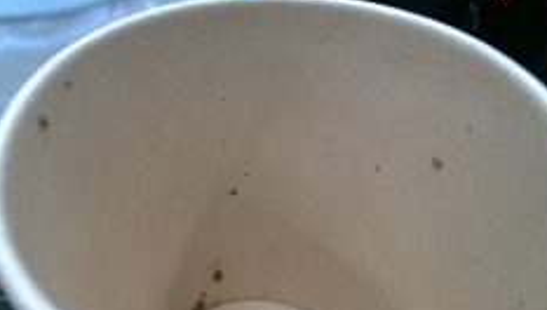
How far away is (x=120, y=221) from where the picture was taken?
101 millimetres

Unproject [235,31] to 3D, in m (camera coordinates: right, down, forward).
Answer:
(-0.008, -0.024, 0.101)

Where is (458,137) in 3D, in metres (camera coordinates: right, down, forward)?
(0.032, -0.003, 0.095)

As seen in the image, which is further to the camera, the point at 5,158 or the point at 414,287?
the point at 414,287

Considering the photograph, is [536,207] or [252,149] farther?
[252,149]

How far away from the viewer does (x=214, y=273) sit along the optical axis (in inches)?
6.02

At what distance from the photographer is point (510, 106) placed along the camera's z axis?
0.085 meters

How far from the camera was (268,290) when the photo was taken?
0.160 metres

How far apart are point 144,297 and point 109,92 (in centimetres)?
5.9

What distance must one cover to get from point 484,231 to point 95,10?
0.201m

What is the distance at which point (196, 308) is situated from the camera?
153 millimetres

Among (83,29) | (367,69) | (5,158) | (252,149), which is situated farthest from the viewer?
(83,29)

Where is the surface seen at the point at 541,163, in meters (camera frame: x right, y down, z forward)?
(0.039, 0.001, 0.080)

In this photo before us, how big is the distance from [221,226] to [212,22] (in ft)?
0.209

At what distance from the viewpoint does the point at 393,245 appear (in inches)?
4.72

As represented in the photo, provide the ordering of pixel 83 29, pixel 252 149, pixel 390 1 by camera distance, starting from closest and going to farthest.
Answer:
pixel 252 149 → pixel 83 29 → pixel 390 1

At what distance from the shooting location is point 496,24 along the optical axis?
2.034m

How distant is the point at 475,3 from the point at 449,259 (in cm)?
197.3

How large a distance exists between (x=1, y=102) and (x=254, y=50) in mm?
178

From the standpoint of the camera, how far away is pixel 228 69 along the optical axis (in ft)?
0.350

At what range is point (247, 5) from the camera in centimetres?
9.9

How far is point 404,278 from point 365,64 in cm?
5.0
